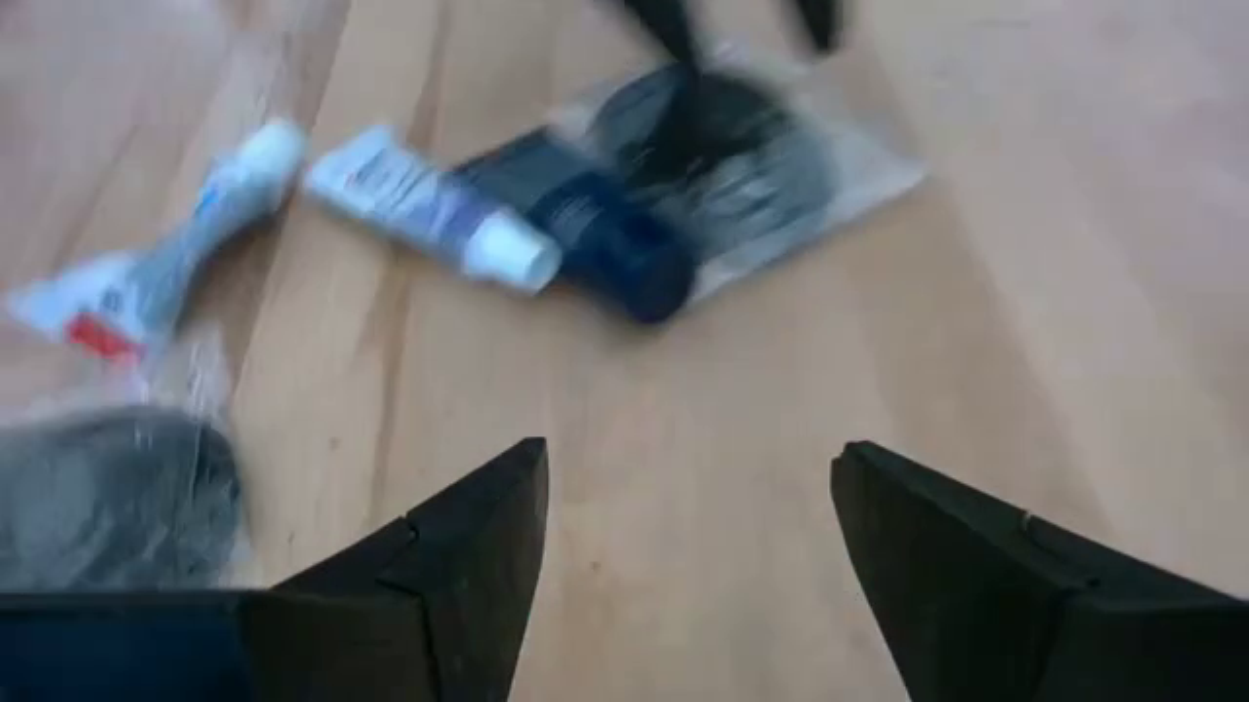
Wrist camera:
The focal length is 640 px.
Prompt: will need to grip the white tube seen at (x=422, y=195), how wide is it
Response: 2.5 centimetres

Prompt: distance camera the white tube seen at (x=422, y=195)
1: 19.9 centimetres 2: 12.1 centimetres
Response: 1: 19.9 centimetres

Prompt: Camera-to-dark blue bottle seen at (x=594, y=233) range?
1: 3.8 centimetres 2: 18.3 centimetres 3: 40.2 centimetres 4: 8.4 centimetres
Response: 2: 18.3 centimetres

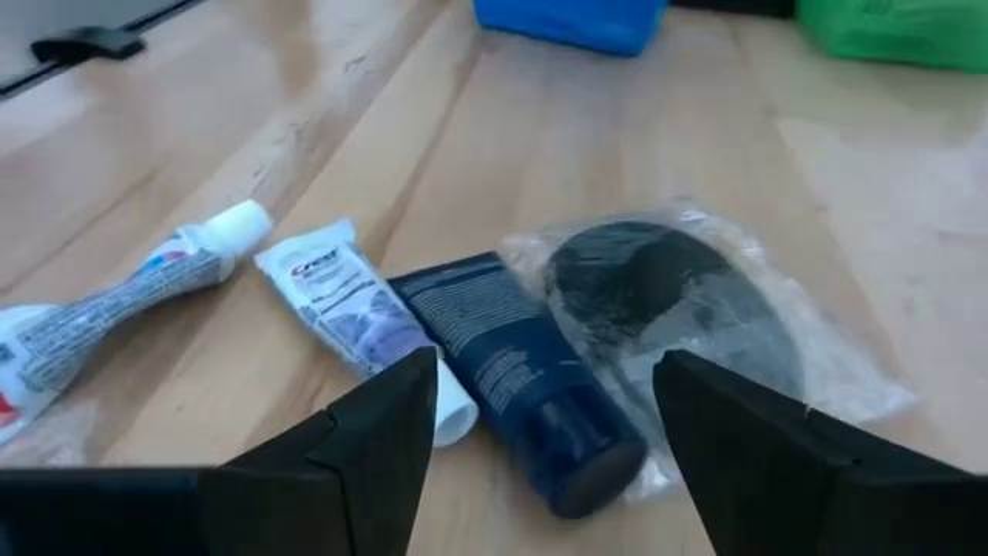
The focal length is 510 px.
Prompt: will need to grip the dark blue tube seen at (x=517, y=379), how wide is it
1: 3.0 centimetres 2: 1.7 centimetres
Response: 1: 3.0 centimetres

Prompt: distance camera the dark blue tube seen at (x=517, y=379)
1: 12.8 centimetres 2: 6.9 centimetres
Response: 1: 12.8 centimetres

